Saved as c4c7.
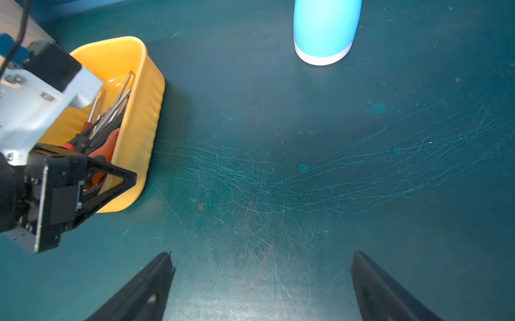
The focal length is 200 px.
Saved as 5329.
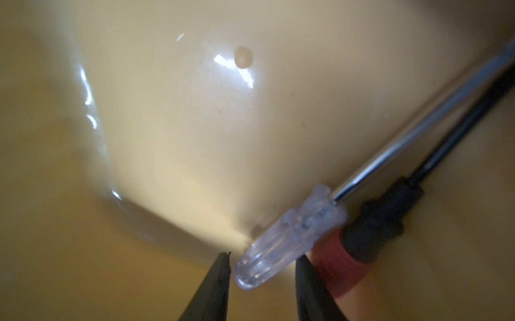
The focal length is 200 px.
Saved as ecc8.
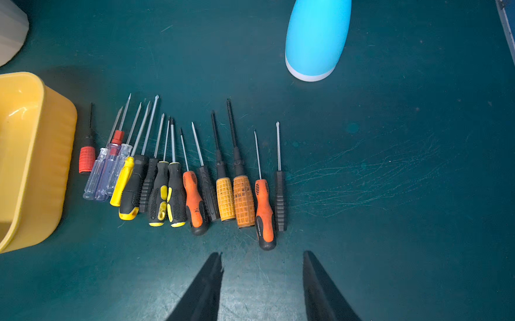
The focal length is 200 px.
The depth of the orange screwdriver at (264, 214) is twenty-six centimetres.
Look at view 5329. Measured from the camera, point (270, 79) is seven centimetres away.
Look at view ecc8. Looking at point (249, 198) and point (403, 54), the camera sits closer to point (249, 198).
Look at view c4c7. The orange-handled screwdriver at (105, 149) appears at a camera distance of twenty-five centimetres.
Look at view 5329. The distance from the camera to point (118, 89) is eight centimetres.
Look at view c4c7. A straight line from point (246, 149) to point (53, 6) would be sixty-two centimetres long.
